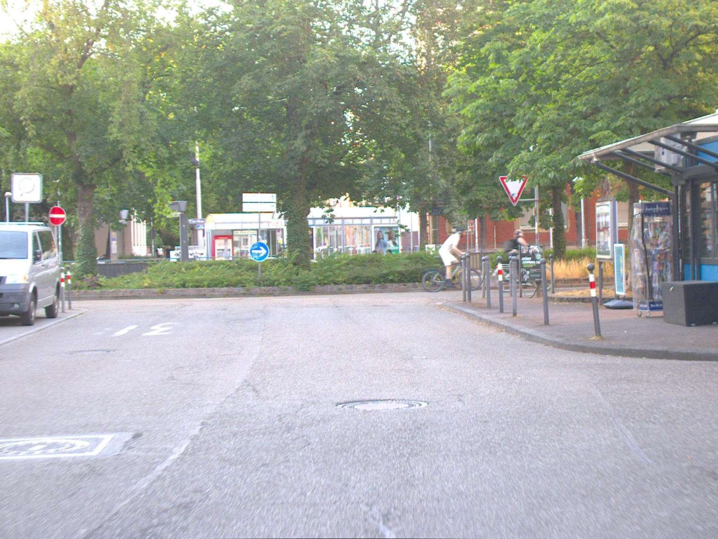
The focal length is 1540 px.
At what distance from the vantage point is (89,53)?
147 feet

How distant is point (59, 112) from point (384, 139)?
34.3 ft

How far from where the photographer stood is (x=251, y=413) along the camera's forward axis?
13.1 meters

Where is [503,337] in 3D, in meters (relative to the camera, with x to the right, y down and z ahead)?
(2.22, 1.03, 23.64)

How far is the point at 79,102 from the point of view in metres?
47.3

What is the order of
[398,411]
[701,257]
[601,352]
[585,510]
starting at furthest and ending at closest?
[701,257], [601,352], [398,411], [585,510]

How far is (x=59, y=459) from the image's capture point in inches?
427

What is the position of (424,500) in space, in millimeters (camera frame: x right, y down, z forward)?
(381, 1326, 8918)

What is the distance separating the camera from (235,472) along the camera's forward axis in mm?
9916

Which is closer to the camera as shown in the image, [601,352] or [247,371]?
[247,371]

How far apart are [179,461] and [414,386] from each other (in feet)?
17.1

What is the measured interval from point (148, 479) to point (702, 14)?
70.7 feet

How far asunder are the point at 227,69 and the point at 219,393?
113ft

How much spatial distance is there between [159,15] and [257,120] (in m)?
5.41

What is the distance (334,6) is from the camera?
4457 centimetres

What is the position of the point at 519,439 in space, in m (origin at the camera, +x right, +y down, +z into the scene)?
(1.18, 1.24, 11.31)

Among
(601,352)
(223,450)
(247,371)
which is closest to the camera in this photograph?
(223,450)

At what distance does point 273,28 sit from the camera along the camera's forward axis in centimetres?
4509

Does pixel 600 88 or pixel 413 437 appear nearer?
pixel 413 437

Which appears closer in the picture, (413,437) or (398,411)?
(413,437)

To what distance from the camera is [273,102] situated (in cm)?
4891

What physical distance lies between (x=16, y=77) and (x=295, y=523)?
40.0 m

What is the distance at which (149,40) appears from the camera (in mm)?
47254
